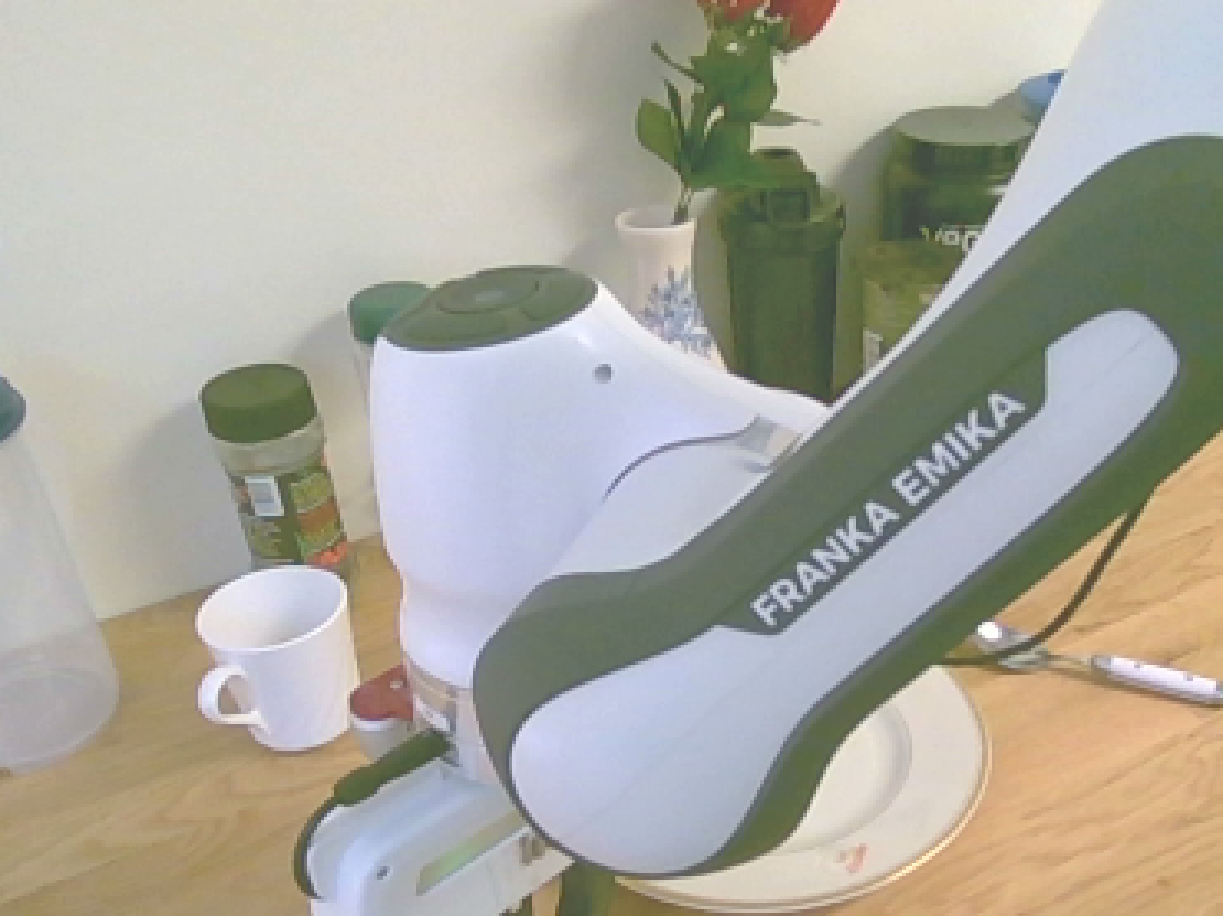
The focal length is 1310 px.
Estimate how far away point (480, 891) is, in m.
0.516
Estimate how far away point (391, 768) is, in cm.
47.0
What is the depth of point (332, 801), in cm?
45.6
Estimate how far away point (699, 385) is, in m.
0.413
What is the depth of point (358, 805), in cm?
46.1
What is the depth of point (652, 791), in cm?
33.7
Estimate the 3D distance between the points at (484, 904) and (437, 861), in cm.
3.8
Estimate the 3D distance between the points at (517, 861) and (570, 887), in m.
0.075
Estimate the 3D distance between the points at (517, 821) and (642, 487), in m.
0.182
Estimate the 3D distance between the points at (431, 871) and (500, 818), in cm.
3.3
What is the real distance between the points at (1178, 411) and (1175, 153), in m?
0.052
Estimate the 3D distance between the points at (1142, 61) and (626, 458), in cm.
19.9
